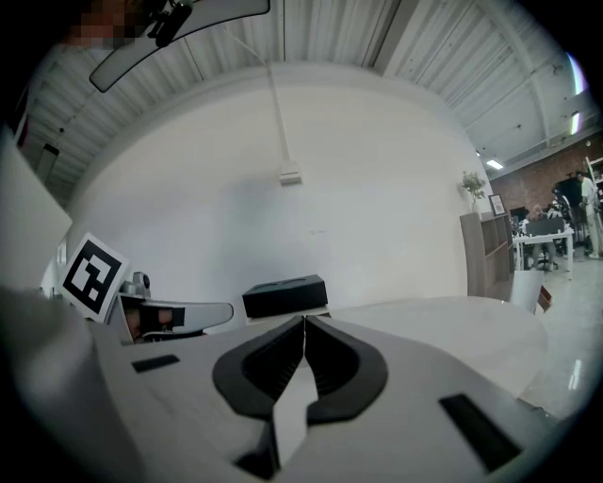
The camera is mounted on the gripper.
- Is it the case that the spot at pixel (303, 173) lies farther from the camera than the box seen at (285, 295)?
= yes
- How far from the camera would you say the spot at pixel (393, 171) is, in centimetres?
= 59.4
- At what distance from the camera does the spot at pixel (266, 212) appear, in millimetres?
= 548
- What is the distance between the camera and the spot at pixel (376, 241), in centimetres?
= 56.0
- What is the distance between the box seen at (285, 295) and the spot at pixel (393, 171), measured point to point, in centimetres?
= 74.3
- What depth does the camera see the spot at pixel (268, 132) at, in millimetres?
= 581
